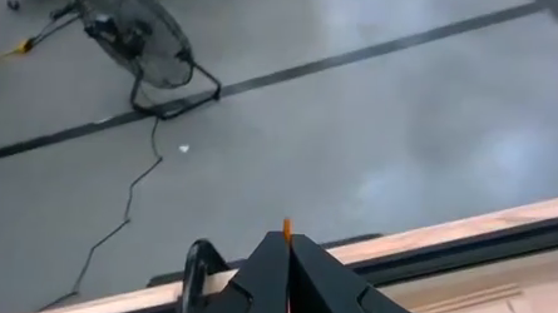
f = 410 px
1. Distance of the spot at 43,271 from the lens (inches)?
56.6 inches.
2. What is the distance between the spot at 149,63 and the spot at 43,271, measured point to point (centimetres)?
93.1 centimetres.
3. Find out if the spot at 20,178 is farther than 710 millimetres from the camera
Yes.
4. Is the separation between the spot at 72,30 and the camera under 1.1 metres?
No.
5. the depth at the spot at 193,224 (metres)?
1.452 metres.
